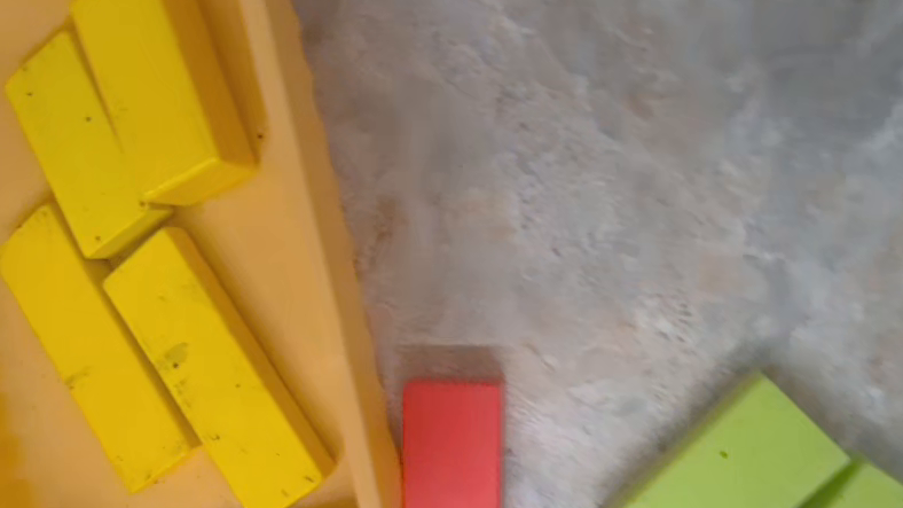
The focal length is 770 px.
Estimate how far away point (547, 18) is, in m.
0.219
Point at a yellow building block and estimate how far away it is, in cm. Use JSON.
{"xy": [138, 20], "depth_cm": 21.9}
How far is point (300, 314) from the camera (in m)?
0.249
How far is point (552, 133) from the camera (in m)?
0.223
